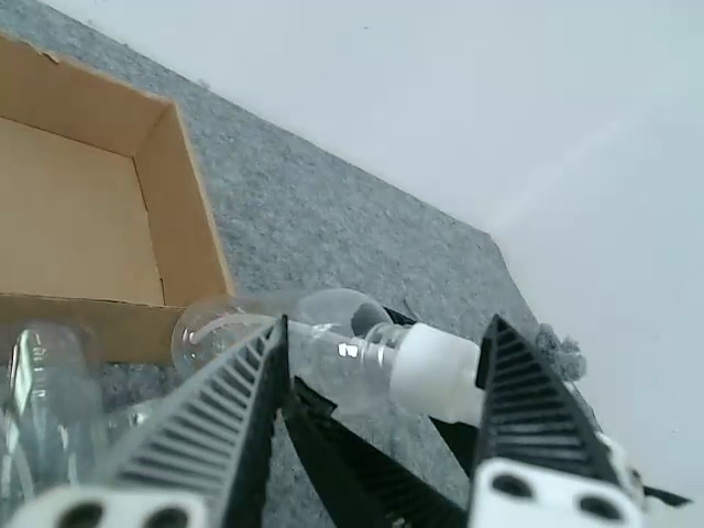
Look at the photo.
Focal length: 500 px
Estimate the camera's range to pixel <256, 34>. Around 19.8 inches.
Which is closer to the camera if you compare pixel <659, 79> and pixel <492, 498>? Pixel <492, 498>, I think.
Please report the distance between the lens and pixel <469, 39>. Pixel <469, 39> sits about 22.8 inches away.
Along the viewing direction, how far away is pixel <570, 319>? 30.2 inches, roughly.
